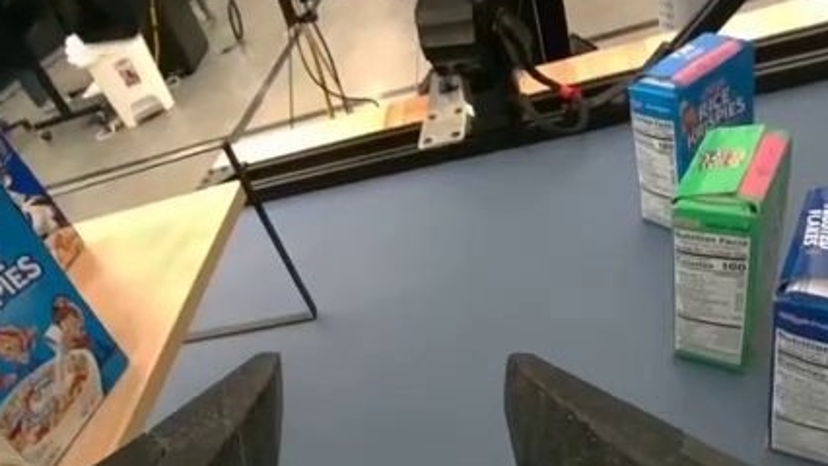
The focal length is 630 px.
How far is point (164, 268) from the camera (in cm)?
40.8
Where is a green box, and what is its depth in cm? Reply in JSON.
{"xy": [731, 187], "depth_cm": 30.7}
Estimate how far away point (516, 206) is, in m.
0.57
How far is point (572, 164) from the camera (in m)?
0.59
